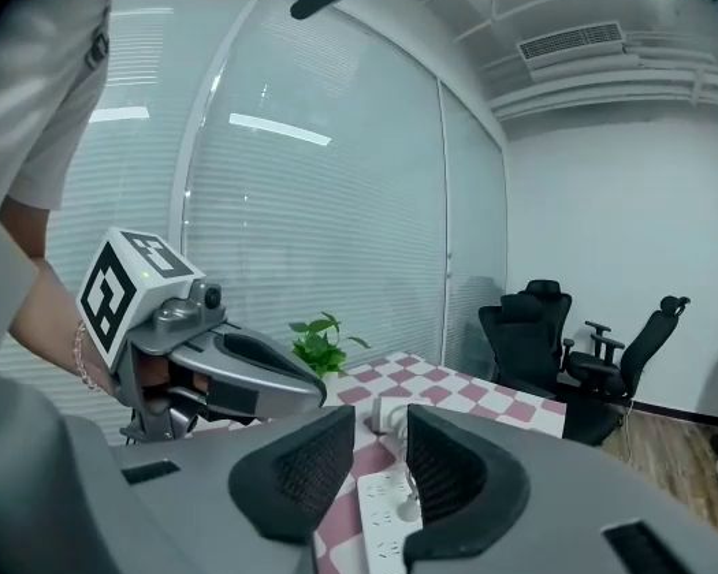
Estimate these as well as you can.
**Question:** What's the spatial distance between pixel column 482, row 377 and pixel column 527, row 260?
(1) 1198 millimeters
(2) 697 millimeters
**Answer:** (1) 1198 millimeters

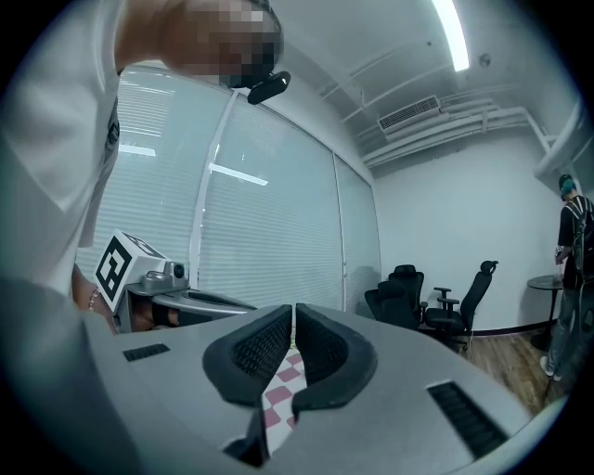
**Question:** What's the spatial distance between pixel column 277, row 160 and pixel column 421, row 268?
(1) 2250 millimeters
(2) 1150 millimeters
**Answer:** (1) 2250 millimeters

